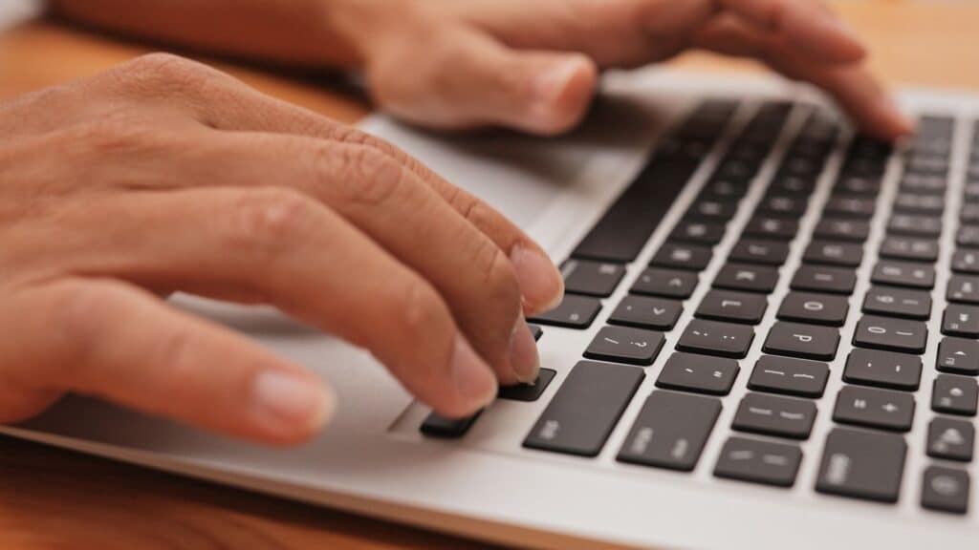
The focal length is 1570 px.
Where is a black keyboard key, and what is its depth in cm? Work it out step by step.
Position in the image: (637, 212)
Edge pixels: (593, 259), (691, 159)
Apparent span = √((691 − 593)² + (259 − 159)²) = 140 px
Actual span ≈ 3.8 cm
Distance = focal length × actual span / apparent span = 1570 × 3.8 / 140 = 42.6 cm
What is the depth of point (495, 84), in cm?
48.4
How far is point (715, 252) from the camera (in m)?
0.40
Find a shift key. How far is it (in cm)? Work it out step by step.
Position in the image: (585, 408)
Edge pixels: (541, 449), (637, 367)
Apparent span = √((637 − 541)² + (449 − 367)²) = 126 px
Actual span ≈ 2.5 cm
Distance = focal length × actual span / apparent span = 1570 × 2.5 / 126 = 31.2 cm
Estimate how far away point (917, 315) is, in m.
0.35
